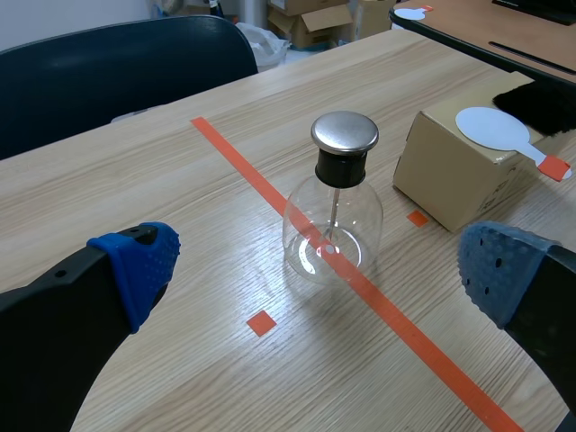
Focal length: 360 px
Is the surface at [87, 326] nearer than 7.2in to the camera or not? Yep
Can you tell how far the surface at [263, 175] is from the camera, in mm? 451mm
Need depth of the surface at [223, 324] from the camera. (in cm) 32.2cm
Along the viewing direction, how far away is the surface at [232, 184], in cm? 44.0cm
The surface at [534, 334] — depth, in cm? 7.9cm
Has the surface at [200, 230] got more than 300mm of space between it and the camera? Yep
